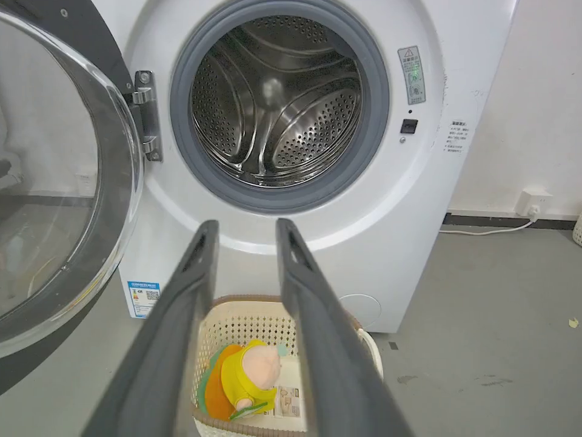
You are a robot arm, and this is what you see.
**What distance separates pixel (484, 275) from the camera (inches)? Roughly is fine. Answer in a sentence.**
The depth of pixel (484, 275) is 38 inches.

**what's the gap in depth from pixel (133, 78) to pixel (309, 215)
Give it in inches. Roughly is fine. Answer in a sentence.**
The difference in camera distance, pixel (309, 215) minus pixel (133, 78), is 5 inches.

**does pixel (245, 205) sit closer to the lens than pixel (523, 210) does**
yes

**how far is it pixel (309, 215) to pixel (484, 275)
Give it in inches. Roughly is fine. Answer in a sentence.**
Going straight from pixel (309, 215) to pixel (484, 275) covers 28 inches.

**How far does the camera sit from pixel (128, 289) (inches)? Roughly is fine. Answer in a sentence.**
The camera is separated from pixel (128, 289) by 23 inches.

**What distance separates pixel (358, 251) from the camera (inches)? Roughly is fine. Answer in a sentence.**
From the look of it, pixel (358, 251) is 22 inches from the camera.

**Measure pixel (358, 251) to pixel (128, 289), straight line. Give it in inches. Roughly is fine. Answer in a sentence.**
A straight line from pixel (358, 251) to pixel (128, 289) would be 19 inches long.

